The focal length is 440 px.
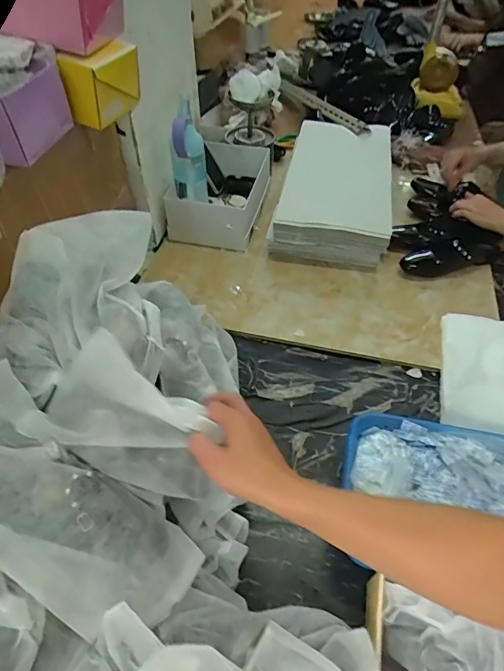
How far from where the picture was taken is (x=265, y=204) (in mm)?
1274

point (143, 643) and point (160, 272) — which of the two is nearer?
point (143, 643)

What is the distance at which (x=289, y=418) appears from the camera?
32.71 inches

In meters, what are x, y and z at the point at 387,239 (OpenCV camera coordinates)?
(0.308, -0.217, 1.006)

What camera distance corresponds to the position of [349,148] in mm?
1303

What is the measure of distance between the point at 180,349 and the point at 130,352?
2.68 inches

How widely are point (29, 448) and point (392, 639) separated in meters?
0.50

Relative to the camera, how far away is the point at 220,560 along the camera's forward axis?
616mm

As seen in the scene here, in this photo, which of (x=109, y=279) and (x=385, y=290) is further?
(x=385, y=290)

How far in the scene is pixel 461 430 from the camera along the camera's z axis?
71.5cm

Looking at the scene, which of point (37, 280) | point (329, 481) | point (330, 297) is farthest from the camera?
point (330, 297)

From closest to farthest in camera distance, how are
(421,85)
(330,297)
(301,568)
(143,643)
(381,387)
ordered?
(143,643) → (301,568) → (381,387) → (330,297) → (421,85)

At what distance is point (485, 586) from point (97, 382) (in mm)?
436

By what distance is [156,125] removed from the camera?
40.88 inches

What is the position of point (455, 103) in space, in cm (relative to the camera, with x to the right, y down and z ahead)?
(77.6, -88.9, 169.6)

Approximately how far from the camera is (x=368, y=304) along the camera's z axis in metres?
1.02

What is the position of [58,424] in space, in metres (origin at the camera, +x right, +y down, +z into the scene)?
(-0.232, 0.107, 0.533)

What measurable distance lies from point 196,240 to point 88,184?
340 mm

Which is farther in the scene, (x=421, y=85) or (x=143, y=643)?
(x=421, y=85)

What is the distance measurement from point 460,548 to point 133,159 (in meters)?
0.92

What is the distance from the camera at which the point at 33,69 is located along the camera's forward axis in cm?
59.5

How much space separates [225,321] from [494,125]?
205.9cm

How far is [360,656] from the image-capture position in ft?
1.68
